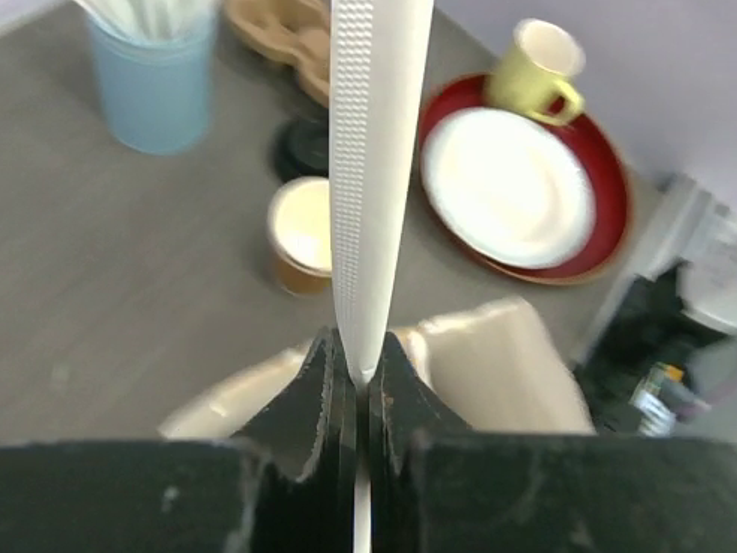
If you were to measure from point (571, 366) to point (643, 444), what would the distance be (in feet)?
2.165

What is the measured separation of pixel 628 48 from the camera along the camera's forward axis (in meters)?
0.747

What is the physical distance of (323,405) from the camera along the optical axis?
9.3 centimetres

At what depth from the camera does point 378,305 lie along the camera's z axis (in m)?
0.106

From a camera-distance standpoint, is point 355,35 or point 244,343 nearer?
point 355,35

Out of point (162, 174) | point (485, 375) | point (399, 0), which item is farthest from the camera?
point (162, 174)

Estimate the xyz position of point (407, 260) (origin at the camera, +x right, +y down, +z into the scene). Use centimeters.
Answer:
(4.3, -1.7, 64.8)

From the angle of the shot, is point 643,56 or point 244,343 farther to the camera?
point 643,56

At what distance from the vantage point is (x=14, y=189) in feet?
1.832

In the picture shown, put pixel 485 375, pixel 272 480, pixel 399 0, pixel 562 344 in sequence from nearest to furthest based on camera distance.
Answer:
pixel 272 480 → pixel 399 0 → pixel 485 375 → pixel 562 344

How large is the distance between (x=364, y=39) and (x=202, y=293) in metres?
0.523

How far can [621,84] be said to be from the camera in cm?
78.7

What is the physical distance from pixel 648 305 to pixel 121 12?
22.54 inches

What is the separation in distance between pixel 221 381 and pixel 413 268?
0.774 ft

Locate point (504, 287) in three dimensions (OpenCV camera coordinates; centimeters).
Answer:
(15.5, 1.3, 66.8)

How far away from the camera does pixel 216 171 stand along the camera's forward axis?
0.625 meters

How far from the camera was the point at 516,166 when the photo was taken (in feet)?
2.325

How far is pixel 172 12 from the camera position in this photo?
51.9cm

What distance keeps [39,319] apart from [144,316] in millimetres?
88

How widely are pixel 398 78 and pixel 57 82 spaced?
65.6cm

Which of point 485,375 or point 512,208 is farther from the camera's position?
point 512,208

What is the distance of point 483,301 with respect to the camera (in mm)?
654

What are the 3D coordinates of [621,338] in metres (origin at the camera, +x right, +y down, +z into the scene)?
(0.281, 0.069, 0.649)
